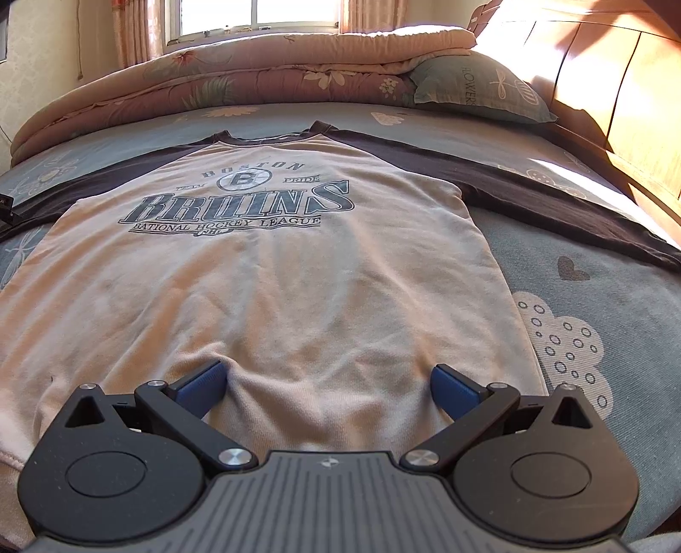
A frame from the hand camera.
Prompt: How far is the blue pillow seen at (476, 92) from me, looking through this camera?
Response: Approximately 26.0in.

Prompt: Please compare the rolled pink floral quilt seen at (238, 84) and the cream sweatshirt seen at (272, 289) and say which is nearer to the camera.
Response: The cream sweatshirt is nearer.

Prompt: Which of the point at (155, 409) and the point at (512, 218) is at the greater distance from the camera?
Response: The point at (512, 218) is further.

